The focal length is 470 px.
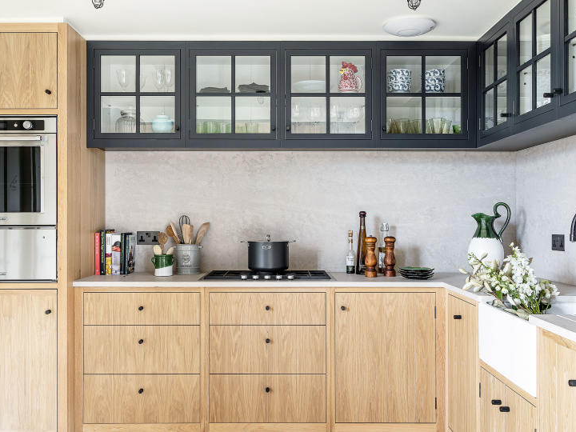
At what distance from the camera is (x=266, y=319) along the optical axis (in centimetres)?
258

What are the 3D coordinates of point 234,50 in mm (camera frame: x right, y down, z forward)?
(-325, -991, 2777)

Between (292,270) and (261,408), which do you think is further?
(292,270)

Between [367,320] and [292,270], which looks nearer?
[367,320]

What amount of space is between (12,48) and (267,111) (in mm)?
1443

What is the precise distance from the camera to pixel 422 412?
2.63 m

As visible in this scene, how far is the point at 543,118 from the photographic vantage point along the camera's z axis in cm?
210

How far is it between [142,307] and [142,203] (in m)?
0.81

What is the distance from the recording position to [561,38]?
1.95 m

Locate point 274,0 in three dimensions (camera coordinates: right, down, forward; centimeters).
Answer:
(-7, -107, 233)

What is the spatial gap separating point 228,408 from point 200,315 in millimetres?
536

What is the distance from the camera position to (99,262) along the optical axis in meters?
2.82

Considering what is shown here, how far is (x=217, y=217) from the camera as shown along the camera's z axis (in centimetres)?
308

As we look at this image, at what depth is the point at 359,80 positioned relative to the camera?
2815 millimetres

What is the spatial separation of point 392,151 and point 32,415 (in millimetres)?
2645

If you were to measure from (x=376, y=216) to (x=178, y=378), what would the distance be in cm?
160

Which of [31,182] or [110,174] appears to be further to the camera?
[110,174]

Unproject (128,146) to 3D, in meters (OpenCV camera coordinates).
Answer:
(-0.96, -0.42, 2.76)

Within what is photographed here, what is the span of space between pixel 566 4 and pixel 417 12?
0.75 m

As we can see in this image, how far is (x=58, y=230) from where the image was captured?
8.12 feet

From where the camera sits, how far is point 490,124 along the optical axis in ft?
8.77
